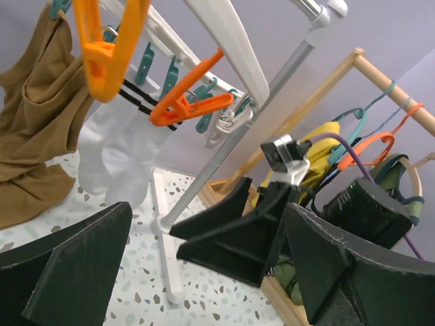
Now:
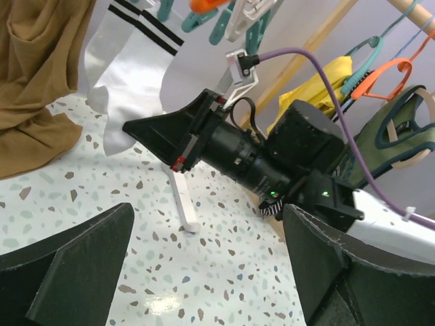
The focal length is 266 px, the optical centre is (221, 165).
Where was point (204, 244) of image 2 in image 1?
[188, 307]
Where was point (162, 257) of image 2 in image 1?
[142, 322]
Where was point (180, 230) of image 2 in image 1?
[164, 291]
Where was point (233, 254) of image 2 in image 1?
[218, 318]
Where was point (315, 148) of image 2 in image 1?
moved
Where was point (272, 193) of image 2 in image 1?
hidden
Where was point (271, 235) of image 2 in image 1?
[258, 296]
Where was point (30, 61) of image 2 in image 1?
[33, 120]
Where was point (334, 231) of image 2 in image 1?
on the gripper
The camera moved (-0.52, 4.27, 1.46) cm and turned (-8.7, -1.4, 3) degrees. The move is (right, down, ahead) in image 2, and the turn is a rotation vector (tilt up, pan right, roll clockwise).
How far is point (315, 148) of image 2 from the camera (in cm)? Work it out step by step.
In image 1: it moved, so can't triangulate
Estimated depth ~ 27.2 cm
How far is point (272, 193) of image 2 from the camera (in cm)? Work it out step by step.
In image 1: hidden, so can't triangulate
Estimated depth ~ 30.8 cm
